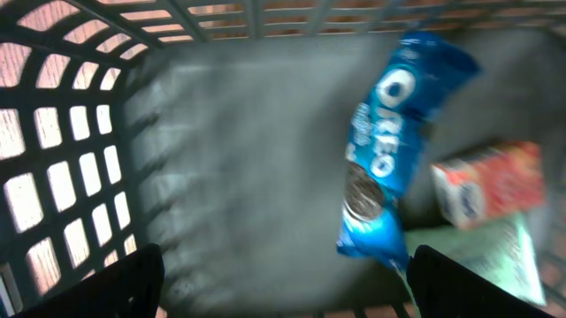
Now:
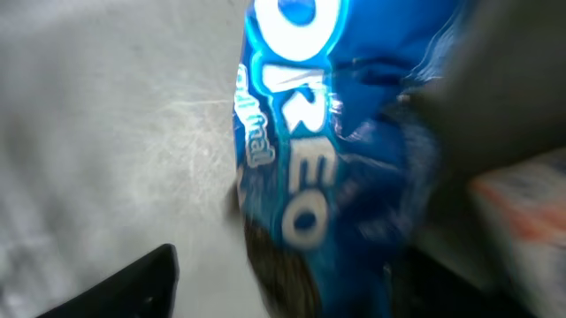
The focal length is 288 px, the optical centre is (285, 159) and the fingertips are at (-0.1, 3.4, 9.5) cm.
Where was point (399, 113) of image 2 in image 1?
[420, 131]
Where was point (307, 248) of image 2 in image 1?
[381, 177]
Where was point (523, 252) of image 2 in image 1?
[450, 187]
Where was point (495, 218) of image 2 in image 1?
[441, 176]
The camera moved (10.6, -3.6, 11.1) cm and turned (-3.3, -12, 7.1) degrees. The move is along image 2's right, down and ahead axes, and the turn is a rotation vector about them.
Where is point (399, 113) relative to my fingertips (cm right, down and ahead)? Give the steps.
Same point in image 1: (420, 131)
Lens distortion: small
Without the rotation = (420, 131) rotated by (3.3, 12, -7.1) degrees = (498, 86)
Disparity in x = 498 − 399 = 99 px
Pixels from centre = 498 − 285 = 213 px
Depth = (focal length × move right − pixels from centre × move ahead) / disparity = (288 × 10.6 − 213 × 11.1) / 99 = (3052.8 − 2364.3) / 99 = 688.5 / 99 = 7.0 cm
Right of the camera = (x − centre x) × depth / focal length = (399 − 285) × 7.0 / 288 = 2.8 cm
Down from the camera = (y − centre y) × depth / focal length = (113 − 159) × 7.0 / 288 = -1.1 cm
From the fingertips = (right, down, depth) − fingertips = (2.8, -1.1, 7.0) − (-0.1, 3.4, 9.5) = (2.9, -4.5, -2.5) cm
Between the fingers? no
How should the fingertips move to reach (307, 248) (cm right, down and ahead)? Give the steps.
Same point in image 1: (381, 177)
Lens distortion: small
Without the rotation = (381, 177) rotated by (3.3, 12, -7.1) degrees = (455, 144)
Disparity in x = 455 − 307 = 148 px
Pixels from centre = 455 − 285 = 170 px
Depth = (focal length × move right − pixels from centre × move ahead) / disparity = (288 × 10.6 − 170 × 11.1) / 148 = (3052.8 − 1887) / 148 = 1165.8 / 148 = 7.9 cm
Right of the camera = (x − centre x) × depth / focal length = (307 − 285) × 7.9 / 288 = 0.6 cm
Down from the camera = (y − centre y) × depth / focal length = (248 − 159) × 7.9 / 288 = 2.4 cm
From the fingertips = (right, down, depth) − fingertips = (0.6, 2.4, 7.9) − (-0.1, 3.4, 9.5) = (0.7, -1.0, -1.6) cm
Between the fingers? maybe
